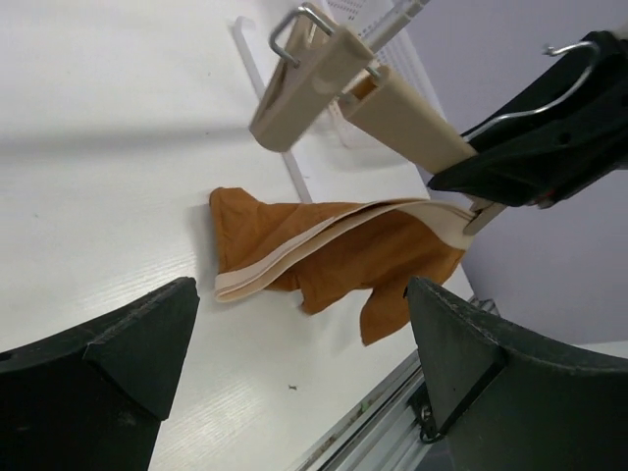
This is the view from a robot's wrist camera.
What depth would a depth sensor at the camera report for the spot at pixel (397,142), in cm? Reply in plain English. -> The scene depth at the spot at pixel (397,142) is 20.3cm.
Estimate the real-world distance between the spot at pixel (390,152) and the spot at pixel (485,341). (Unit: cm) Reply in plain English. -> In the real scene, the spot at pixel (390,152) and the spot at pixel (485,341) are separated by 75.0cm, point to point.
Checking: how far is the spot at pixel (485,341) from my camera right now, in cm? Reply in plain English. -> The estimated depth of the spot at pixel (485,341) from the camera is 8.2cm.
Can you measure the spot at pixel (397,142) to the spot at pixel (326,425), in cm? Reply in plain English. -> Between the spot at pixel (397,142) and the spot at pixel (326,425), the distance is 38.9cm.
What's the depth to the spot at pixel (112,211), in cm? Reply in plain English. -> In this image, the depth of the spot at pixel (112,211) is roughly 38.5cm.
